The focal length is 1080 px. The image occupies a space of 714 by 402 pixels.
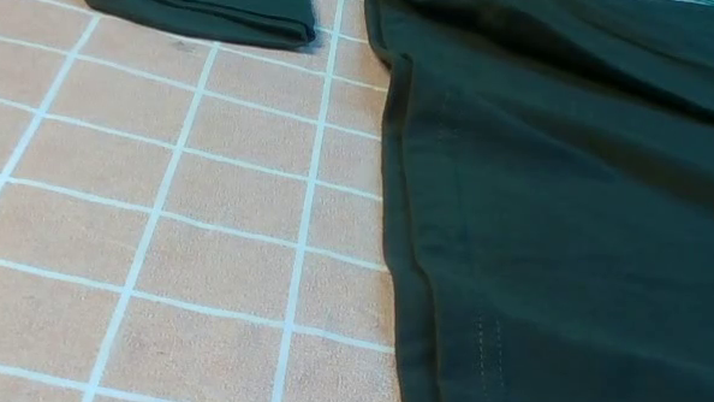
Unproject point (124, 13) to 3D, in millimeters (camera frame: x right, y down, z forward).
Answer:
(-93, -75, 442)

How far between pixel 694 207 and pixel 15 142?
0.259m

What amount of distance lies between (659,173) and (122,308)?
0.237 m

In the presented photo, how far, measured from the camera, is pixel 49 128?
0.372m

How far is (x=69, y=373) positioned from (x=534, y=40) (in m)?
0.296

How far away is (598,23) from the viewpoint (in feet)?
1.816

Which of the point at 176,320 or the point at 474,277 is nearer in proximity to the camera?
the point at 176,320

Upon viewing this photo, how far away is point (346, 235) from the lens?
366 millimetres

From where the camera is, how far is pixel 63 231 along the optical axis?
331 mm

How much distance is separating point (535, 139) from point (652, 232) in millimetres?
61

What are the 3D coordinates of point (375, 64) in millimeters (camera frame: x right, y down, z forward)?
(8, -59, 469)

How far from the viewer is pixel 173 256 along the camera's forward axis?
0.334 m

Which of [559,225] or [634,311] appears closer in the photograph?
[634,311]

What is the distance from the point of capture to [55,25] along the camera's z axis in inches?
16.78

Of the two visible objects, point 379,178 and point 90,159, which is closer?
point 90,159

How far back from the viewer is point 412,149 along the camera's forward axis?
412 millimetres

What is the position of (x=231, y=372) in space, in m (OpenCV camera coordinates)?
(-0.035, 0.047, 0.302)

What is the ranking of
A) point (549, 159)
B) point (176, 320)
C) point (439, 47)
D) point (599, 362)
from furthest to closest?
point (439, 47) > point (549, 159) > point (599, 362) > point (176, 320)

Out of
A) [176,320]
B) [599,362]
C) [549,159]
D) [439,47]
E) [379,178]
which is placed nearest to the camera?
[176,320]

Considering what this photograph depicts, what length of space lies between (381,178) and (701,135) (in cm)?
17.4

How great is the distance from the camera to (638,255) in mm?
395

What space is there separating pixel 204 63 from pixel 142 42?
0.026 metres

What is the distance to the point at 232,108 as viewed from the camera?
41.1 centimetres
